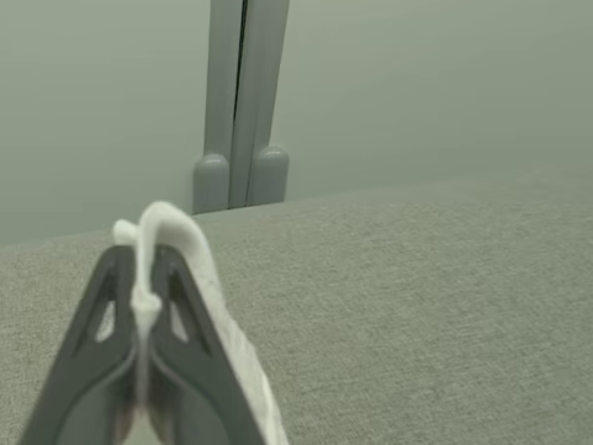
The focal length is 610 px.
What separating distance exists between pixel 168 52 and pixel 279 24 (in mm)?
110

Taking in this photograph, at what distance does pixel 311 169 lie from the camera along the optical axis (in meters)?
0.721

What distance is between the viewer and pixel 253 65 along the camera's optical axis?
61.4 centimetres

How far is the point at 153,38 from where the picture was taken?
21.66 inches

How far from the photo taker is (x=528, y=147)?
834 mm

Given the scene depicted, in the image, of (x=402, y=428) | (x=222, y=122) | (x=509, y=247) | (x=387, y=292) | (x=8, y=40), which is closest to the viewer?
(x=402, y=428)

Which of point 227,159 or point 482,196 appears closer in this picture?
point 482,196

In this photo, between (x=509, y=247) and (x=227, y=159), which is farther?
(x=227, y=159)

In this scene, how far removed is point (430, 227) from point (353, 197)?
5.2cm

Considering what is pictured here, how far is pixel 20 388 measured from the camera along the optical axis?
0.225 m

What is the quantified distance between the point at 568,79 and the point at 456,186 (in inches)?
17.50

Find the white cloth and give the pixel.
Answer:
(194, 242)

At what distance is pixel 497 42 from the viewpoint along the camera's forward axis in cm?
71.7

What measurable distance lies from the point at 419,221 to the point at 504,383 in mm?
126

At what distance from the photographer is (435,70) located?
706 mm

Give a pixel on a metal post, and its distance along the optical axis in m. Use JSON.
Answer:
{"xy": [269, 22], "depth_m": 0.594}

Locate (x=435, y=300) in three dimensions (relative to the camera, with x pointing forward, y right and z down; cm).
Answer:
(31.1, 6.3, 3.7)

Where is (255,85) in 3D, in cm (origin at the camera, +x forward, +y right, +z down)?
(62.7, -4.1, -14.0)

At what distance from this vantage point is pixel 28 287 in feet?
0.919
